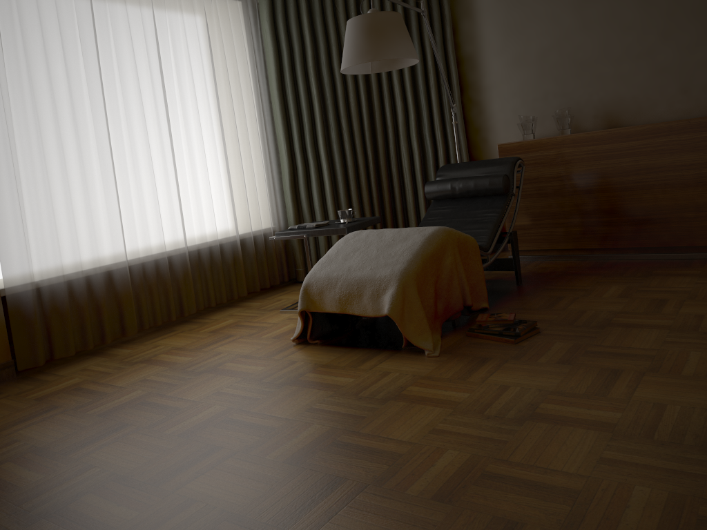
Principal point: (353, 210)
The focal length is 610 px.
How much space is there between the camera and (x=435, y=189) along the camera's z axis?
4070 millimetres

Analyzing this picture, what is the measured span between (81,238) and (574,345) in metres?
2.68

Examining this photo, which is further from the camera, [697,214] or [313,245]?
[313,245]

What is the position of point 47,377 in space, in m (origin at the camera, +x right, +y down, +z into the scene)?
(-1.58, 0.86, 3.14)

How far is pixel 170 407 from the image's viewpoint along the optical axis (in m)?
2.48

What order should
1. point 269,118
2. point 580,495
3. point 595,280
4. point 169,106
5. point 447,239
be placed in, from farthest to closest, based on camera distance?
point 269,118 > point 169,106 > point 595,280 > point 447,239 > point 580,495

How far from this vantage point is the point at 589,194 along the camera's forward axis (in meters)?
4.24

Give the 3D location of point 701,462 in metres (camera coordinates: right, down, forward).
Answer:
(0.90, 0.66, 1.59)

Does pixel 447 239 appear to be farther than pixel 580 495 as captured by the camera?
Yes

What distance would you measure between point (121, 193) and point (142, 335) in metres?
0.89

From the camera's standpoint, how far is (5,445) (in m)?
2.31

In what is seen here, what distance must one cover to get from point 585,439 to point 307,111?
3.43m

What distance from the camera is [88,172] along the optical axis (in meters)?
3.53

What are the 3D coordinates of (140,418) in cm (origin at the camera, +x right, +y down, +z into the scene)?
(-84, 82, 240)

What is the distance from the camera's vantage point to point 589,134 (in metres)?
4.18

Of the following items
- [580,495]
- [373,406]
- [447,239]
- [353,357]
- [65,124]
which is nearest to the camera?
[580,495]

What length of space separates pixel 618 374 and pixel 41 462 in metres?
2.07

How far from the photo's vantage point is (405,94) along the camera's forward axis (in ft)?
16.2

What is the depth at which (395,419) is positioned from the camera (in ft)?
6.87

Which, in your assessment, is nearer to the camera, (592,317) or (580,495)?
(580,495)

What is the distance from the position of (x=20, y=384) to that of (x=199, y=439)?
147 cm

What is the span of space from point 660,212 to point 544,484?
2.94m

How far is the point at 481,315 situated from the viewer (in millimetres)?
2956
